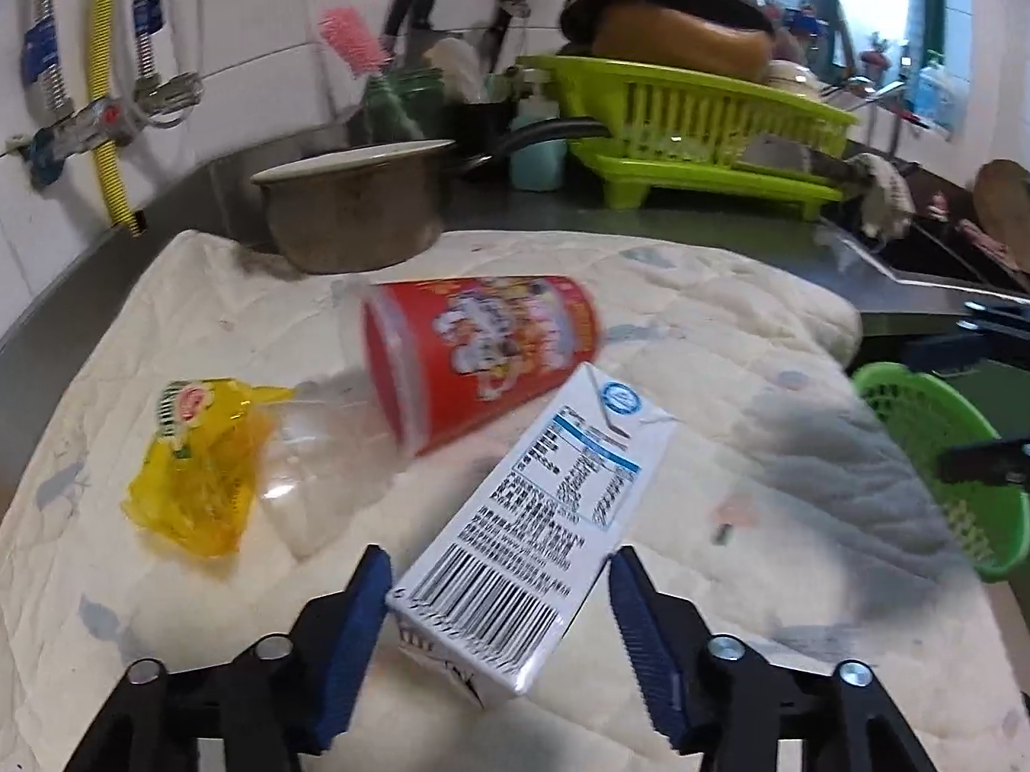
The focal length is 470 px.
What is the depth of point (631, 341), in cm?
28.2
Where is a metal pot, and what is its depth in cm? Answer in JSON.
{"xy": [363, 207], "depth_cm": 32.8}
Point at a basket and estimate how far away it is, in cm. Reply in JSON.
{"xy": [679, 124], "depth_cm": 39.9}
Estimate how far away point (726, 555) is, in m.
0.18
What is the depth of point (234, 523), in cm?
18.5
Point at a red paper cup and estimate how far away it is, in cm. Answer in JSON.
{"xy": [455, 351], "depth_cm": 18.4}
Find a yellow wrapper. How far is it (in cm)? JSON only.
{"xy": [193, 489], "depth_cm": 16.2}
